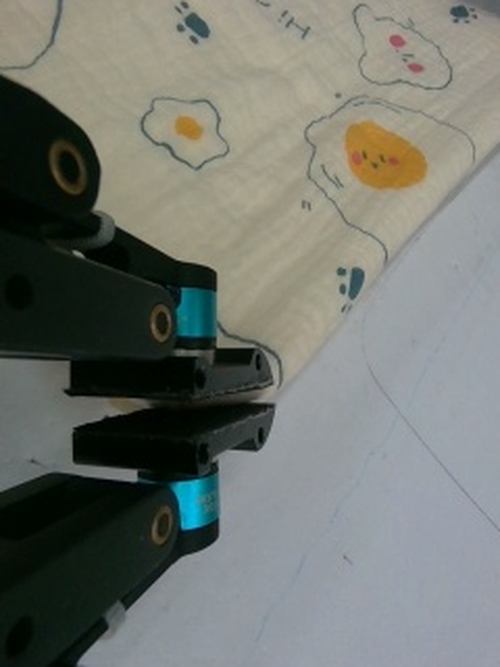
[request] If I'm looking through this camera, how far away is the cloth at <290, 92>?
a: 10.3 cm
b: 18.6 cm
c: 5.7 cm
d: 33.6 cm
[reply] b
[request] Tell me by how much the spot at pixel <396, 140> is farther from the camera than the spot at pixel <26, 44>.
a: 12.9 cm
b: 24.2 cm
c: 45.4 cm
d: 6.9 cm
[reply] d
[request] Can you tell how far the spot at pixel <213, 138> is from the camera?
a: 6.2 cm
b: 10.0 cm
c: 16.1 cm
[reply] c
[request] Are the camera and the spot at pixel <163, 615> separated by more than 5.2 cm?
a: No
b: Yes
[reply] b
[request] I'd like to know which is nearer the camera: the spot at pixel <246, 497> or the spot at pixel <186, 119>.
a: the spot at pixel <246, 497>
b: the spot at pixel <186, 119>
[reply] a
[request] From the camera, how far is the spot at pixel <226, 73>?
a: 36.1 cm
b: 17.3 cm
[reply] b
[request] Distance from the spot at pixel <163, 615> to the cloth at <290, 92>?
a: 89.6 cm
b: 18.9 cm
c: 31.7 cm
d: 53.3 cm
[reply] b
